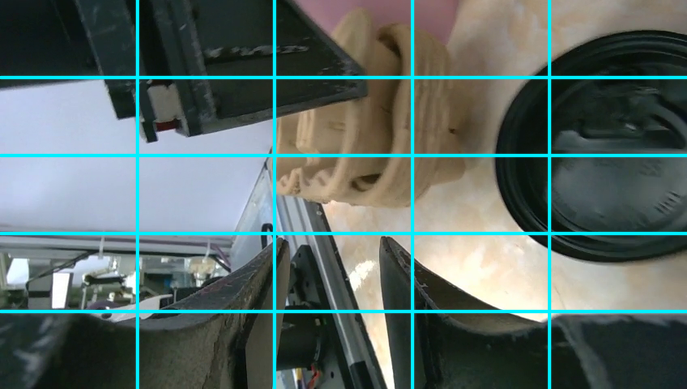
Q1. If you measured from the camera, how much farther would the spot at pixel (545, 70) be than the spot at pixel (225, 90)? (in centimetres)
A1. 4.2 cm.

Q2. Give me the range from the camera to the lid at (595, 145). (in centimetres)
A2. 15.2 cm.

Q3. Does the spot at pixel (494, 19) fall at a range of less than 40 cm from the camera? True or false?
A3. True.

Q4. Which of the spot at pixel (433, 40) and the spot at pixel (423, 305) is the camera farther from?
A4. The spot at pixel (433, 40).

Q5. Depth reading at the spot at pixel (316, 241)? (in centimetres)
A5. 40.3 cm.

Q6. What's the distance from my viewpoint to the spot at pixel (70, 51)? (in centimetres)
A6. 10.0 cm.

